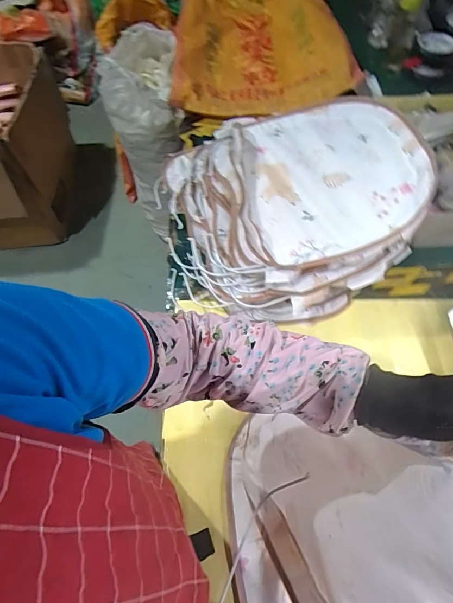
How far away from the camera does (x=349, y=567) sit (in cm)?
40.6

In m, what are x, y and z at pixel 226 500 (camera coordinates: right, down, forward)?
(0.000, 0.320, 0.595)

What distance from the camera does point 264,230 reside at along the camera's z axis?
0.698 meters

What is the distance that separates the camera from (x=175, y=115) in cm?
114.4

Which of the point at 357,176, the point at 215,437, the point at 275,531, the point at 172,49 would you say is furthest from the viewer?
the point at 172,49

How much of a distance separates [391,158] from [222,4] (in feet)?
4.031

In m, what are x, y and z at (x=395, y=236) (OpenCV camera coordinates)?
(0.289, -0.112, 0.638)

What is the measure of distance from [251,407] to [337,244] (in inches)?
14.88

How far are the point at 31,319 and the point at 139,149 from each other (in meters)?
1.223

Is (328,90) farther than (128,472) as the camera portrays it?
Yes

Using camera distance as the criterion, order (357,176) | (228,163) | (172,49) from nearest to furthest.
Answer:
1. (357,176)
2. (228,163)
3. (172,49)

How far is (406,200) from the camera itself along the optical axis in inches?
25.98

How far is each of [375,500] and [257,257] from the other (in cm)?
42.8

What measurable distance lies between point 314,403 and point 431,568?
168mm

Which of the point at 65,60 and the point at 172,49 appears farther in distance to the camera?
the point at 65,60

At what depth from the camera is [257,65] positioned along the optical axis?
4.021 ft

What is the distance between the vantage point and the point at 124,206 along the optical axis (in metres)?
1.867

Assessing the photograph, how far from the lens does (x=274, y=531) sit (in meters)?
0.538

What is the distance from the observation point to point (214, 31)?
1.362 meters

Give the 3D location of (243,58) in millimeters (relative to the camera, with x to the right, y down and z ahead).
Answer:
(56, -827, 1264)

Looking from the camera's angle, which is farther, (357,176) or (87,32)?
(87,32)

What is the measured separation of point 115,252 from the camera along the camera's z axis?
188.3cm

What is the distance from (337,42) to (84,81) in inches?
73.89
